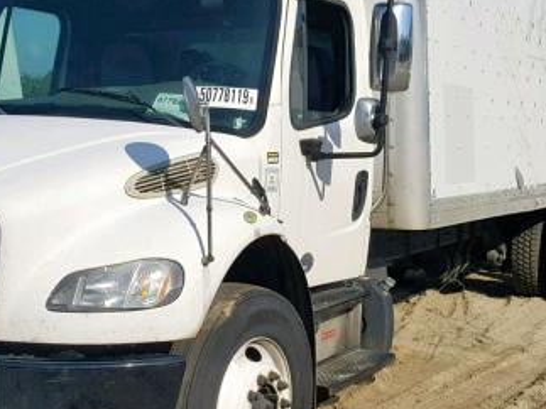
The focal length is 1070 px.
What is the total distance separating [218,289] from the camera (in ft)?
14.3

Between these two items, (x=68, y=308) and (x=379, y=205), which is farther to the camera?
(x=379, y=205)

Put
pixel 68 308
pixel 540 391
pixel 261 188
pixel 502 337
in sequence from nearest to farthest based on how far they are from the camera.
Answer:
pixel 68 308 → pixel 261 188 → pixel 540 391 → pixel 502 337

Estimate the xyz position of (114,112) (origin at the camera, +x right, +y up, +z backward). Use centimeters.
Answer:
(-72, 42, -479)

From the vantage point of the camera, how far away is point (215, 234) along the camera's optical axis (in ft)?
13.7

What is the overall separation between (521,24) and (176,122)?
4.37m

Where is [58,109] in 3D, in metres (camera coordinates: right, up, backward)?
(-0.99, 0.44, -4.88)

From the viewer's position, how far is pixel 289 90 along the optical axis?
4.97 meters

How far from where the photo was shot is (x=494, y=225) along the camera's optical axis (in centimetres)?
967

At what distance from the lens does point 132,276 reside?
3.87 meters

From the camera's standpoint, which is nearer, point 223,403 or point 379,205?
point 223,403

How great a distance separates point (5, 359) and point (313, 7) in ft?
7.98

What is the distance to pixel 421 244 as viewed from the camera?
7.52 m

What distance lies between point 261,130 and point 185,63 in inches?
19.4

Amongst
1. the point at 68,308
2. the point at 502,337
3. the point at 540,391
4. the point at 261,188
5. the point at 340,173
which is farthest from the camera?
the point at 502,337

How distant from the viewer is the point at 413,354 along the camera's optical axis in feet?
26.1

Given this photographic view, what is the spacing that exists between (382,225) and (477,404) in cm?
126

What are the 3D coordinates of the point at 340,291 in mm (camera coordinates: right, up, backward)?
(354, -459, -5768)

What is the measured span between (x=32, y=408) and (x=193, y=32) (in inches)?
79.2

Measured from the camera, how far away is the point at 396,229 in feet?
21.1

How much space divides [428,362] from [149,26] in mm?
3716

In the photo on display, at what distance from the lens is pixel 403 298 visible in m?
9.98

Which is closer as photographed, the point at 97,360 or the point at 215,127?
the point at 97,360
